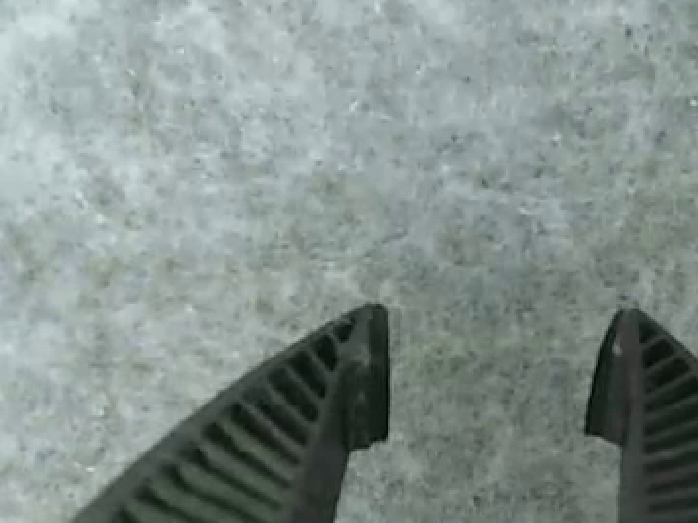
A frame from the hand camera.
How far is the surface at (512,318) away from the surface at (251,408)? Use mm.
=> around 49 mm
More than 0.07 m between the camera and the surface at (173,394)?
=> yes
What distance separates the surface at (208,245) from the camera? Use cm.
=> around 14.0 cm
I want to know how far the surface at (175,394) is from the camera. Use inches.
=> around 5.5 in
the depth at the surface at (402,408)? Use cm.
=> around 13.7 cm
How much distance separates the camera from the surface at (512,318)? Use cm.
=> around 13.6 cm
